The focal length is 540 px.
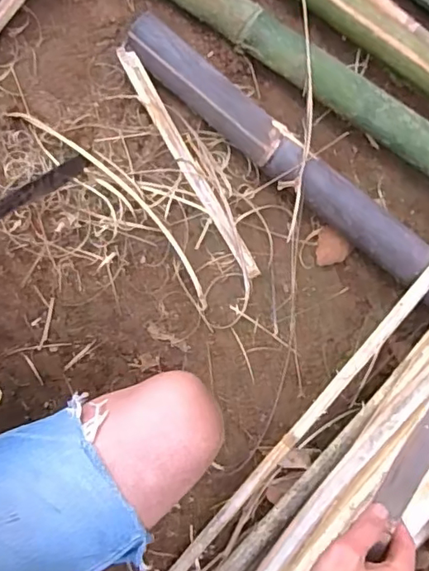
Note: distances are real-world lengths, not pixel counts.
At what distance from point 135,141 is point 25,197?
217 mm

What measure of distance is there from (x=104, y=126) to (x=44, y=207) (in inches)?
6.49

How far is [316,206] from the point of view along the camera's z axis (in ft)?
2.77

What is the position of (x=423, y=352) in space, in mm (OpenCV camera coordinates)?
(289, 94, 788)

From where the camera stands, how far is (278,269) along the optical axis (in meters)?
0.87

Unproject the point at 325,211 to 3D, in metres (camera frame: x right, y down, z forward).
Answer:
(0.165, -0.112, 0.844)

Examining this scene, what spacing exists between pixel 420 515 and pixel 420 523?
11 millimetres

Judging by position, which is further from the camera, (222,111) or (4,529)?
(222,111)

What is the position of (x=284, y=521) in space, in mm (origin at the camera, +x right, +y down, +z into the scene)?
(96, 335, 772)

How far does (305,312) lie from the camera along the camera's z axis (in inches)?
34.46

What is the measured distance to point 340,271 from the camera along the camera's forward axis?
2.923 ft

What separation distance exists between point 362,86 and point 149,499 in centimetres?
67.1

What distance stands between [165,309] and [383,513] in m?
0.44

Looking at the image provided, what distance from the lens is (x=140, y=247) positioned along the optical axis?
84.0 centimetres

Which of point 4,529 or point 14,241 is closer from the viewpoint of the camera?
point 4,529

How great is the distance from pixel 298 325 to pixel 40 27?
25.76 inches

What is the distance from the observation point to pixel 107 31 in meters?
0.89

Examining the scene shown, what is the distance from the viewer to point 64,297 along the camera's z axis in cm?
81.9

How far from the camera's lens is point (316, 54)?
2.845ft

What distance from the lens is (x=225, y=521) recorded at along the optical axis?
0.77 meters
